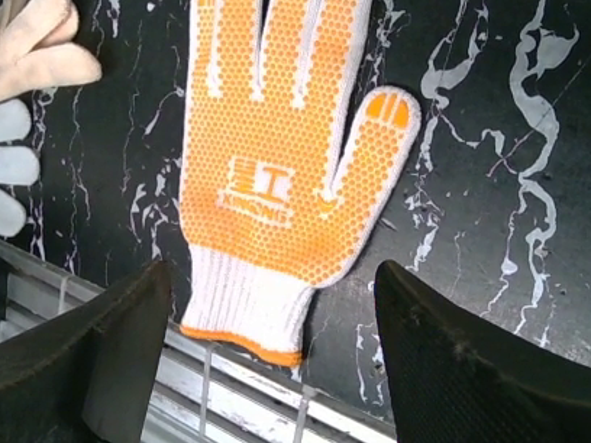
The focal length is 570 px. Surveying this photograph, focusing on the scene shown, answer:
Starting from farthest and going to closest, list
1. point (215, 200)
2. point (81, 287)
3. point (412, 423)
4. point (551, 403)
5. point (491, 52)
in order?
point (81, 287), point (215, 200), point (491, 52), point (412, 423), point (551, 403)

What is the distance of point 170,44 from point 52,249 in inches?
7.37

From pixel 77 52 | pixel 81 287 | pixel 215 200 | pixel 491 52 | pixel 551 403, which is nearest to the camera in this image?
pixel 551 403

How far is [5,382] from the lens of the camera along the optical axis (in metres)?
0.067

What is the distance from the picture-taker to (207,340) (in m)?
0.367

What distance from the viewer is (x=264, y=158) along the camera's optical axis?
314 mm

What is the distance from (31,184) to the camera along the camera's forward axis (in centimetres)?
42.4

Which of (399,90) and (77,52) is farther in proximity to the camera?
(77,52)

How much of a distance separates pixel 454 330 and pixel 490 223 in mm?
183

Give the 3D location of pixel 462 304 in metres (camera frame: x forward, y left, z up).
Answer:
(0.278, -0.081, -0.040)

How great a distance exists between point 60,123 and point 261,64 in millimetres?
179

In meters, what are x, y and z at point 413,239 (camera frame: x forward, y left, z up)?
(0.285, -0.059, -0.009)

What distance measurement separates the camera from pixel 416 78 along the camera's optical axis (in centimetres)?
27.2

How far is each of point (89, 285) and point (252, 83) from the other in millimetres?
203

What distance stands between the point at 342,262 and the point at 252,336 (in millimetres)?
74

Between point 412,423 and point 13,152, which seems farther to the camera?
point 13,152

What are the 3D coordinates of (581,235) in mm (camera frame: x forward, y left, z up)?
(248, -124, -6)

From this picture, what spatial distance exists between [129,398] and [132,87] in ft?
0.951

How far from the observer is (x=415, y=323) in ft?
0.349

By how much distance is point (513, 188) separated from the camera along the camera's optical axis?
25.8cm

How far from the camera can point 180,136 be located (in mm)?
348

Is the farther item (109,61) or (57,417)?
(109,61)

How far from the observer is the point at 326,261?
298mm
